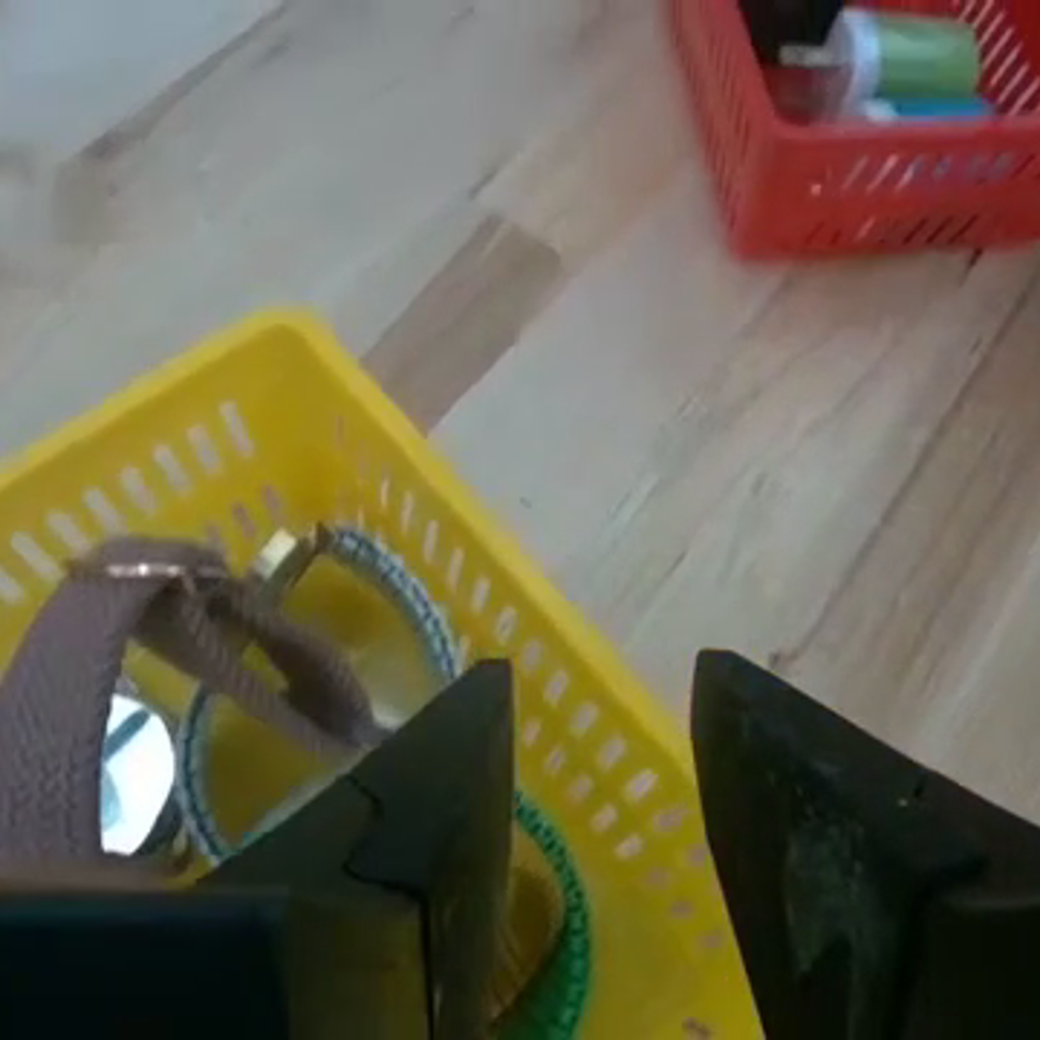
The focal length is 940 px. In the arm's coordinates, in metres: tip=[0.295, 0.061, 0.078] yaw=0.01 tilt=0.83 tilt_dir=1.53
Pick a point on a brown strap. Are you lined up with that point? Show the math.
Brown strap: pixel (44, 717)
Going straight down, the gripper lands at: (560, 815)
Error right in the image: about -0.074 m
Error up in the image: about 0.002 m
Image right, in the arm's axes = (cos(yaw), sin(yaw)) = (cos(0.01), sin(0.01)) = (1.000, 0.010)
Image up, in the arm's axes = (-sin(yaw), cos(yaw)) = (-0.010, 1.000)
Move = error right * image right + error up * image up = -0.074 * (1.000, 0.010) + 0.002 * (-0.010, 1.000) = (-0.074, 0.001) m
New position = tip + move = (0.295, 0.061) + (-0.074, 0.001) = (0.221, 0.062) m
Distance to move = sqrt((-0.074)^2 + 0.001^2) = 0.074 m
Lined up (within 0.02 m)? 0.074 >= 0.02, so no
